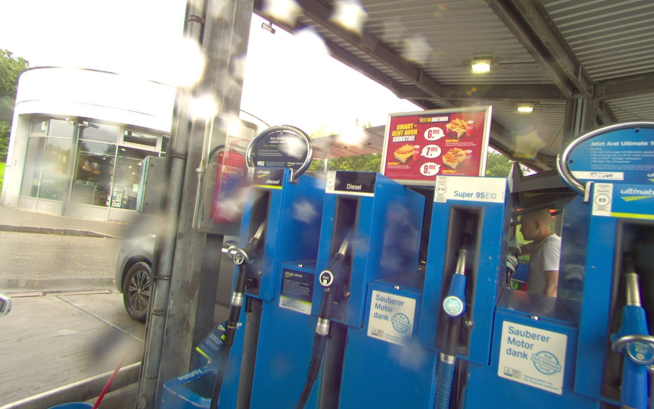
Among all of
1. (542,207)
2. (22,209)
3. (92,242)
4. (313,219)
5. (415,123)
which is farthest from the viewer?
(22,209)

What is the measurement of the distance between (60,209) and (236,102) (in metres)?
14.8

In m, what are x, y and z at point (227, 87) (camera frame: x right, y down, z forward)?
(-0.59, -0.70, 1.95)

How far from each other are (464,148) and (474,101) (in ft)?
0.58

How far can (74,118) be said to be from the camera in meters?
13.1

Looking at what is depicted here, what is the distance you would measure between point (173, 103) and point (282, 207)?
1219 mm

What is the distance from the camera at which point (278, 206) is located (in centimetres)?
146

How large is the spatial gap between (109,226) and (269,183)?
12.5 meters

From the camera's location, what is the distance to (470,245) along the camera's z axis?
200 cm

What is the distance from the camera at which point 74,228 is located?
9612mm

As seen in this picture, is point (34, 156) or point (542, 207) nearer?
point (542, 207)

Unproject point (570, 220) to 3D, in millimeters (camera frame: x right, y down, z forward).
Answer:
(813, 22, 1130)

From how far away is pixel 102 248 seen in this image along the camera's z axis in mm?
8175

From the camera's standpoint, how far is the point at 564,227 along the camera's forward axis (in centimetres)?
126

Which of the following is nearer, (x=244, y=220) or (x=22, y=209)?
(x=244, y=220)

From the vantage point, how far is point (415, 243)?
63.7 inches

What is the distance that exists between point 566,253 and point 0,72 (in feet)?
150

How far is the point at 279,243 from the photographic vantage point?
2952mm

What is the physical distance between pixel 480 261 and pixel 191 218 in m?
1.83

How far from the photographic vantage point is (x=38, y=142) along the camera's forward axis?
14.3 m

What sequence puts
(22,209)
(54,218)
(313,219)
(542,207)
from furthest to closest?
(22,209) > (54,218) > (542,207) > (313,219)

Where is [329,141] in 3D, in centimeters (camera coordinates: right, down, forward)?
(5, -290, 1410)

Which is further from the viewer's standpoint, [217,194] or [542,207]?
[542,207]
